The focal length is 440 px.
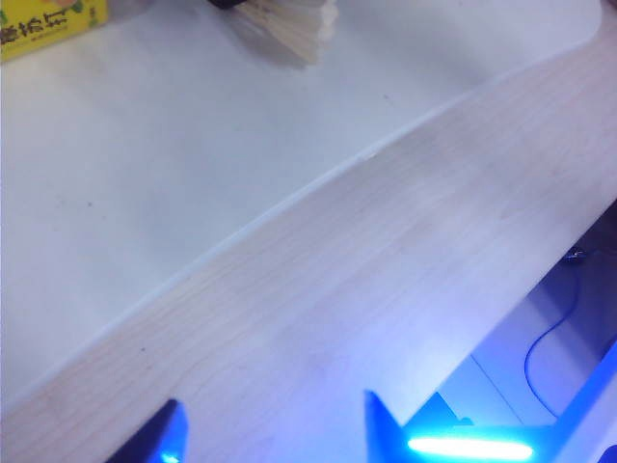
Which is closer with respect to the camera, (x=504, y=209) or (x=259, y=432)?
(x=259, y=432)

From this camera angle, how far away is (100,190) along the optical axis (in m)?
0.21

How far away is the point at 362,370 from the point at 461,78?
211 mm

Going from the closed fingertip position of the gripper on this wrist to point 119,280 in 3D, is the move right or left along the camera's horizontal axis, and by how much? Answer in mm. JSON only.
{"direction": "left", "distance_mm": 83}

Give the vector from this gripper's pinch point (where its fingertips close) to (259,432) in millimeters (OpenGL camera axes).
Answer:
(-24, -79, -163)

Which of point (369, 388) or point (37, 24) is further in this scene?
point (369, 388)

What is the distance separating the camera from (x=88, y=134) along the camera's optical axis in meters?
0.22

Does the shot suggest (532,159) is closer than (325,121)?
No

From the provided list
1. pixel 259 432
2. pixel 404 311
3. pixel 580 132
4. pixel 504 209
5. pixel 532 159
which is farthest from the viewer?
pixel 580 132

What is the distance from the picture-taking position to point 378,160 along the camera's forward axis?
337 mm

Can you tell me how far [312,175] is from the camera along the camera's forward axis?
251 mm

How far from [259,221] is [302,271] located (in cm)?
7.0

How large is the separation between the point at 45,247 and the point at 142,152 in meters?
0.06

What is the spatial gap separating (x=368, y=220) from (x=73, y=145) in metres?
0.19

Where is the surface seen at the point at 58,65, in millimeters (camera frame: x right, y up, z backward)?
(-132, 85, -224)

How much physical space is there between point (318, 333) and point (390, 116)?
5.80 inches

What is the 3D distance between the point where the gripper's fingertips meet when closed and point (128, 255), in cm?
14.2

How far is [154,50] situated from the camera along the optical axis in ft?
0.79

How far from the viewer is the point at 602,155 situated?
415mm

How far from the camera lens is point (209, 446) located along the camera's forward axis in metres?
0.25

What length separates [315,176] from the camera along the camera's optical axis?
251 mm

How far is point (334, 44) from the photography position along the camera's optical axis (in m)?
0.28

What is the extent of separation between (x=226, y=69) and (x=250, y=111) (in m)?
0.03

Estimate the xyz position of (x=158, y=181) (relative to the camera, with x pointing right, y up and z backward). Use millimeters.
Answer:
(-80, 26, -223)

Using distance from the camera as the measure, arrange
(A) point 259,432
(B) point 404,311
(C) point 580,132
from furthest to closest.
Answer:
(C) point 580,132 → (B) point 404,311 → (A) point 259,432

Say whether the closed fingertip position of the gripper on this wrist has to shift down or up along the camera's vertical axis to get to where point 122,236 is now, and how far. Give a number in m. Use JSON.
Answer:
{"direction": "up", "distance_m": 0.036}

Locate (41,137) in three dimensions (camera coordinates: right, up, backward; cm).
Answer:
(-13.2, 4.6, -21.2)
